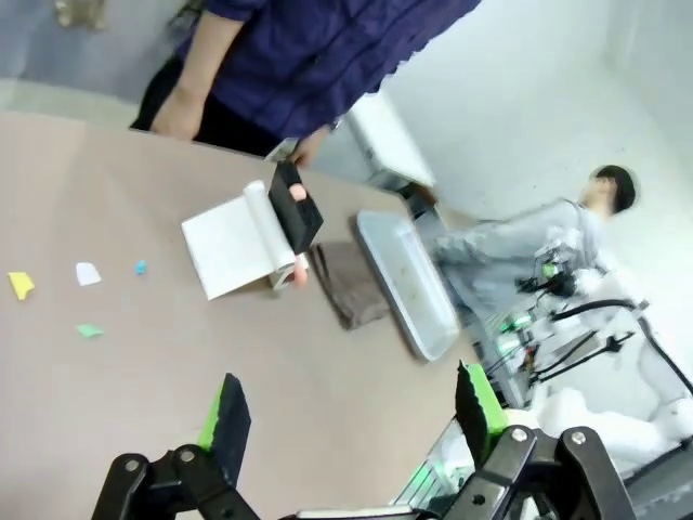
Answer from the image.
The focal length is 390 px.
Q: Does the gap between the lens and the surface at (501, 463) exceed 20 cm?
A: No
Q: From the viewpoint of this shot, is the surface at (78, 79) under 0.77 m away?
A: No
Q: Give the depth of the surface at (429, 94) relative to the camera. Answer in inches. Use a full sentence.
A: Relative to the camera, the surface at (429, 94) sits at a depth of 136.1 in.
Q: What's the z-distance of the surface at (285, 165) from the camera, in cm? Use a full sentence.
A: Measured from the camera, the surface at (285, 165) is 39.8 cm away.
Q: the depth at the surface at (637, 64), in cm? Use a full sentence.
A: Measured from the camera, the surface at (637, 64) is 251.8 cm away.
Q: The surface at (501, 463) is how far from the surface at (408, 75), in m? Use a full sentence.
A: A straight line from the surface at (408, 75) to the surface at (501, 463) would be 3.611 m long.
